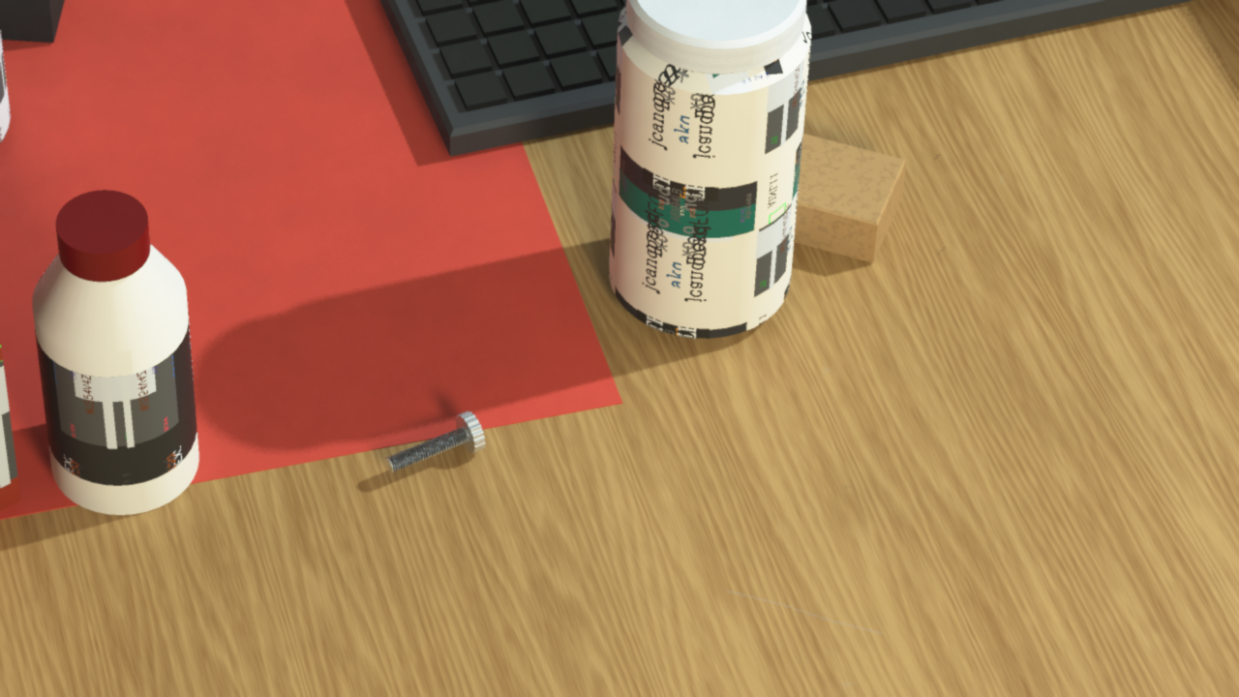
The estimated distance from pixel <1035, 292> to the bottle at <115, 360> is 1.1 feet.
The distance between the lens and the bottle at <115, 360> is 4.1 feet.
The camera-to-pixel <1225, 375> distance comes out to 4.4 feet.
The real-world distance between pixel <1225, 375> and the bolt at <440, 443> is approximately 0.9 feet.
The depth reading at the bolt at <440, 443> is 4.3 feet.
